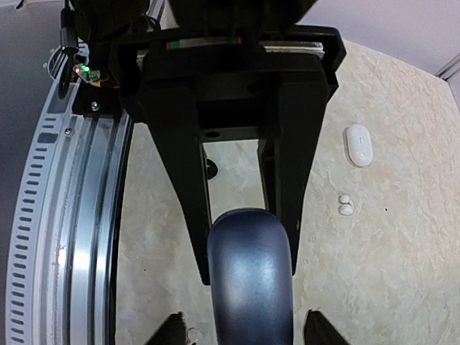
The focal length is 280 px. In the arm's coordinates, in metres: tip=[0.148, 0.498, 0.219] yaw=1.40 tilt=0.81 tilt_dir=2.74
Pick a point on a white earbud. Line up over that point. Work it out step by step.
White earbud: at (346, 209)
Going straight down, the gripper lands at: (244, 326)
Error right in the image ≈ 0.188 m
Error up in the image ≈ 0.102 m
Image right, in the arm's axes = (cos(yaw), sin(yaw)) = (cos(1.40), sin(1.40)) = (0.170, 0.985)
Image up, in the arm's axes = (-sin(yaw), cos(yaw)) = (-0.985, 0.170)
Move = error right × image right + error up × image up = 0.188 × (0.170, 0.985) + 0.102 × (-0.985, 0.170) = (-0.069, 0.203) m
Goal = tip + move = (0.148, 0.498) + (-0.069, 0.203) = (0.079, 0.701) m
Length of the move = √((-0.069)² + 0.203²) = 0.214 m
Already lined up (within 0.02 m)? 0.214 ≥ 0.02, so no
